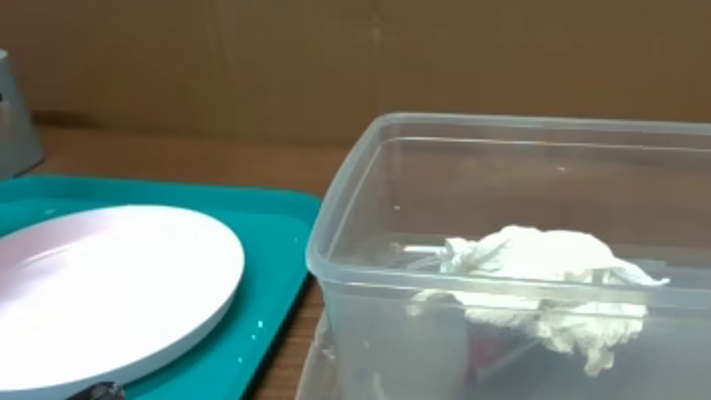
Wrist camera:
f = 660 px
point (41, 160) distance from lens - 66.2 centimetres
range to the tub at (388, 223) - 43.2 centimetres
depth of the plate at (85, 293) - 43.8 centimetres
